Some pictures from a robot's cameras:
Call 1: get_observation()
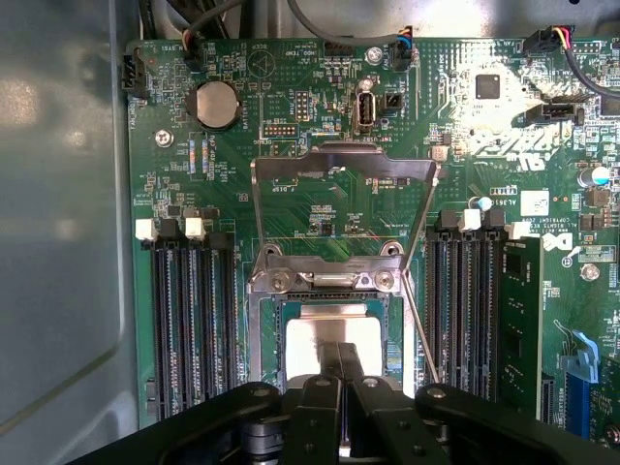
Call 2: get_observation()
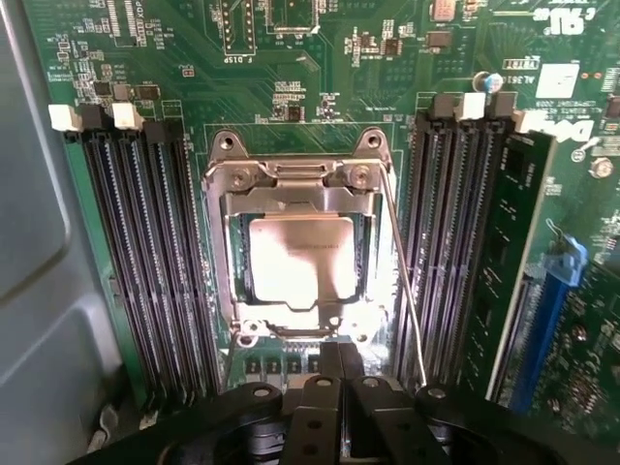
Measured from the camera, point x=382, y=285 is 172 millimetres away.
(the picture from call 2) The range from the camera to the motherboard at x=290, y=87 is 139 millimetres.
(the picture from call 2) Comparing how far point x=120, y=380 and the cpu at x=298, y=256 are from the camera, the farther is point x=120, y=380.
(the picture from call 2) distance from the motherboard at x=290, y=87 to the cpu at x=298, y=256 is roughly 66 millimetres
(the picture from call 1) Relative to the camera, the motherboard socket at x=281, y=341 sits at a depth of 173 millimetres.
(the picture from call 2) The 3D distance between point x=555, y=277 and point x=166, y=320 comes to 179 millimetres.
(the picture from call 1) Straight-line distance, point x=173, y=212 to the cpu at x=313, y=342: 86 millimetres.
